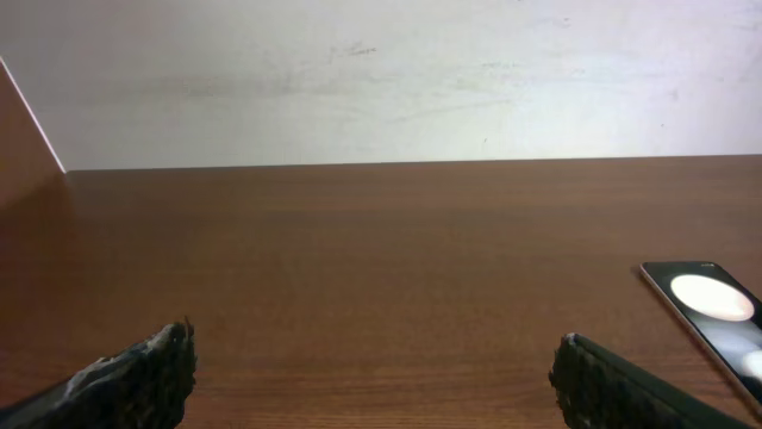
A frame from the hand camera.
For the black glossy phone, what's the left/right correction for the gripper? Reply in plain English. The left/right gap between the gripper fingers and the black glossy phone measures 28 cm to the right.
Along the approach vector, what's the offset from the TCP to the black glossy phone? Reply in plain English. The fingertips would draw even with the black glossy phone after a forward move of 18 cm.
